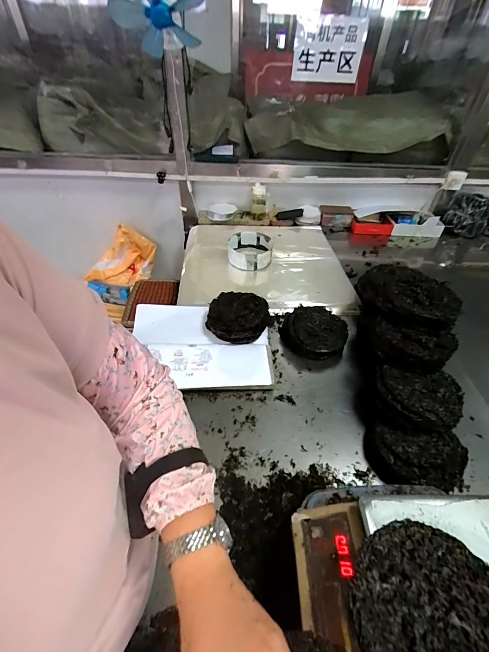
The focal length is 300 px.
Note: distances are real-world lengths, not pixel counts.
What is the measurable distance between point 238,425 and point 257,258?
2.390ft

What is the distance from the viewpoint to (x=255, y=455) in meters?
0.804

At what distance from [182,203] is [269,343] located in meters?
1.083

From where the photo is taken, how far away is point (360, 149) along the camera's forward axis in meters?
1.598

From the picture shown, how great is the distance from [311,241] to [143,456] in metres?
1.521

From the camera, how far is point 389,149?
5.354 feet

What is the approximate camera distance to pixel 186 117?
140.1 cm

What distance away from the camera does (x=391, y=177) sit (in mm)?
1648

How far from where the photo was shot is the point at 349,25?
105.8 cm

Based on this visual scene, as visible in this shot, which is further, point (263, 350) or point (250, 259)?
point (250, 259)

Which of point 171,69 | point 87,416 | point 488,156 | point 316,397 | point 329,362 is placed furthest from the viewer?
point 488,156

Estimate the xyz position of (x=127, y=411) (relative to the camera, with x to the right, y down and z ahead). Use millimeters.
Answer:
(-132, 96, 340)

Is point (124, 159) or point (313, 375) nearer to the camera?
point (313, 375)

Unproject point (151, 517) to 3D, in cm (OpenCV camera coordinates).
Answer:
(-9.3, 18.9, 29.9)

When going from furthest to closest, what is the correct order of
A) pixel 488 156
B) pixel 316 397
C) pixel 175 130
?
pixel 488 156
pixel 175 130
pixel 316 397

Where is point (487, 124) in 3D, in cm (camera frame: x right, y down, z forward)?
(125.3, -103.9, 155.3)

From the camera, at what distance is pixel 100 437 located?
0.277 metres

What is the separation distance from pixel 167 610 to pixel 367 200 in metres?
1.851

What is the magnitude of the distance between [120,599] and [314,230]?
1645mm

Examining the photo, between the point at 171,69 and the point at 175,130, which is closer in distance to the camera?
the point at 171,69

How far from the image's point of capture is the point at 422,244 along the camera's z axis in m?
1.701

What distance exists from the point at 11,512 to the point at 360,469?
31.07 inches

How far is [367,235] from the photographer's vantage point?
5.623 feet
